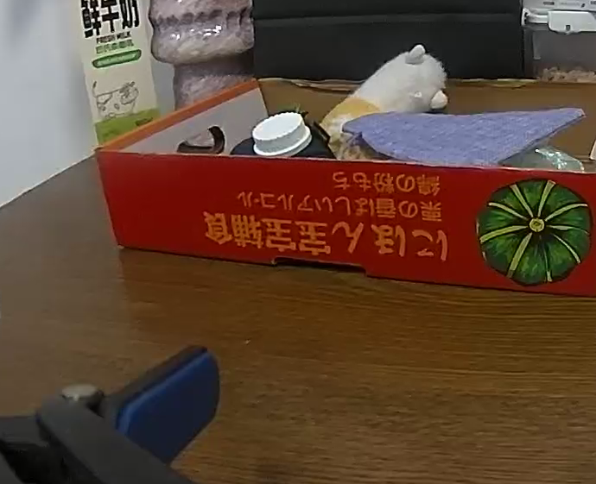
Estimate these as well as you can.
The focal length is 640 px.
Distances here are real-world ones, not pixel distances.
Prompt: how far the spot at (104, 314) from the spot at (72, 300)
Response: It's about 3.5 cm.

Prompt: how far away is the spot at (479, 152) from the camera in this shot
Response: The camera is 33.8 cm from the spot at (479, 152).

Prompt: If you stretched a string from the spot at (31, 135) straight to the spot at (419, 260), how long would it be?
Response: Straight line: 75.2 cm.

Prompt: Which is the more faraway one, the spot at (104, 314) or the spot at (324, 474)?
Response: The farther one is the spot at (104, 314).

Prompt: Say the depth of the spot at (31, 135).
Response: The camera is 90.5 cm from the spot at (31, 135).

